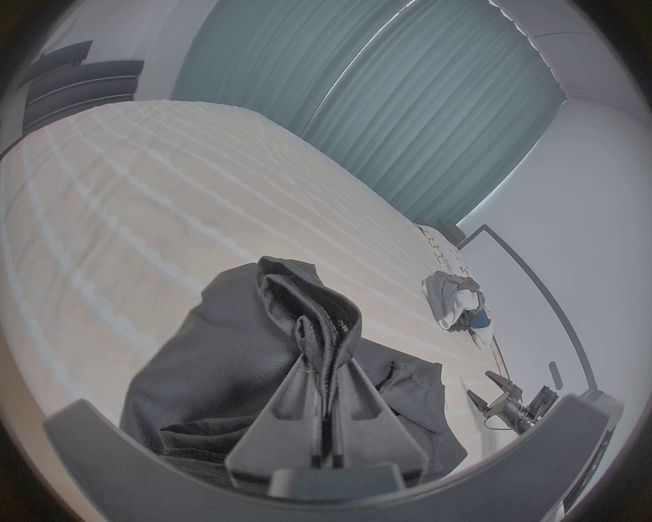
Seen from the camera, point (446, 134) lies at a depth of 43.1 inches.
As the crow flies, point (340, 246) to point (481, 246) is 57.2 inches.
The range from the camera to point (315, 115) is 47.3 inches.
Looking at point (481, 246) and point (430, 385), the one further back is point (481, 246).
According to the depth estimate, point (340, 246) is 15.1 inches from the camera.
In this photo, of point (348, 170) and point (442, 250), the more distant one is point (348, 170).
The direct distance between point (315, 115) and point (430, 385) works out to 68.3 inches.
